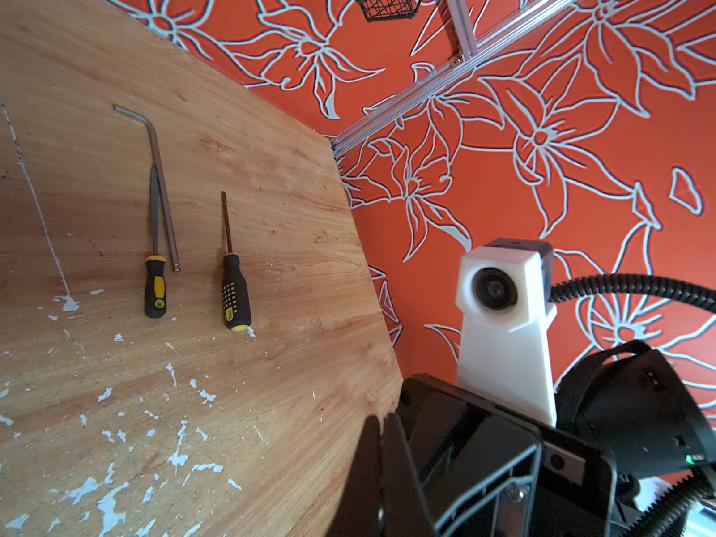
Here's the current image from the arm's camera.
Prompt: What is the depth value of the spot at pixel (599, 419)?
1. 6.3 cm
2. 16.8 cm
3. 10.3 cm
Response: 2

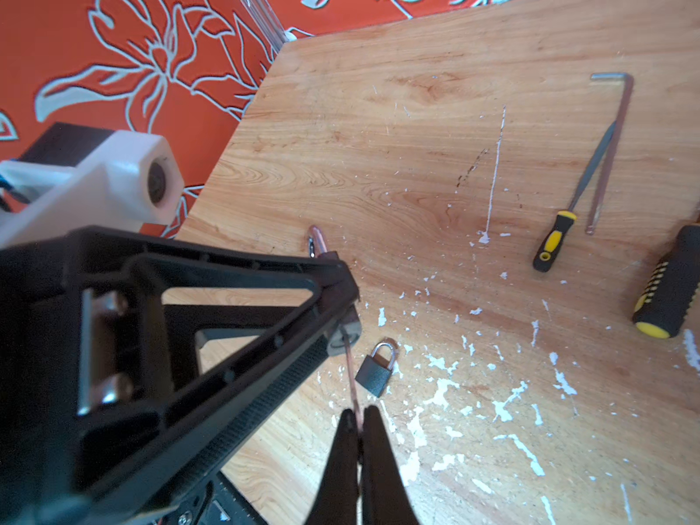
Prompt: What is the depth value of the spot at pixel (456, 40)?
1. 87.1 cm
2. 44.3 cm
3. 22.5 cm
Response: 2

